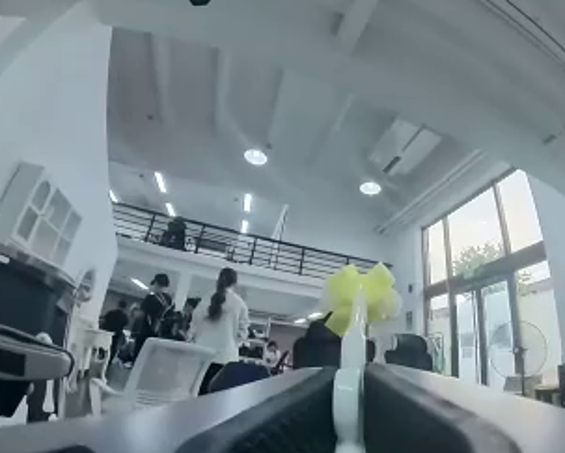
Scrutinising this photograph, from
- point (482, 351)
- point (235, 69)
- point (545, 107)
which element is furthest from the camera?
point (235, 69)

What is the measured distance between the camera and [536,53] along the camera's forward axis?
1111mm

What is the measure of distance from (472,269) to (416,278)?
1.660 metres

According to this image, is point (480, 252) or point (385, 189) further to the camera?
point (385, 189)

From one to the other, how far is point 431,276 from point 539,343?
3238 mm

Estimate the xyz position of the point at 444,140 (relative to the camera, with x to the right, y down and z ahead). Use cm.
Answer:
(329.0, -183.3, 504.6)

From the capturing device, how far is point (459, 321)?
481.9 cm

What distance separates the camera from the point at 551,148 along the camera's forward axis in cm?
160.0

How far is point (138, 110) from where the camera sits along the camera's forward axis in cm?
675.3

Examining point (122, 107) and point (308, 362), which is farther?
point (122, 107)

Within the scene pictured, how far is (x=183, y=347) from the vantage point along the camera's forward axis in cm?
146.0

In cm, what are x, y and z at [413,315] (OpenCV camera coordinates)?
(305.3, 219.6, 607.3)

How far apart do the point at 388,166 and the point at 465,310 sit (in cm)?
339.2

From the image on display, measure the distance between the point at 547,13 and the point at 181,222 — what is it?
7763 millimetres

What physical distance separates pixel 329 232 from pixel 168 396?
653.7 cm

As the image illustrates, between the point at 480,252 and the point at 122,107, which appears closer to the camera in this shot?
the point at 480,252

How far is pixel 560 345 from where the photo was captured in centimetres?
254.2

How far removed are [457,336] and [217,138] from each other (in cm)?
721.6

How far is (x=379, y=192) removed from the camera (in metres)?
7.066

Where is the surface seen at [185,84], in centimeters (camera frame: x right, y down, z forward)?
(-218.4, -299.8, 583.1)

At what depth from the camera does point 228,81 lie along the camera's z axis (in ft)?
18.192

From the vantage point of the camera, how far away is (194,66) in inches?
211.22

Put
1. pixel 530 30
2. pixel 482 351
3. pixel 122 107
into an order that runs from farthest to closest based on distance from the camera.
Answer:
1. pixel 122 107
2. pixel 482 351
3. pixel 530 30
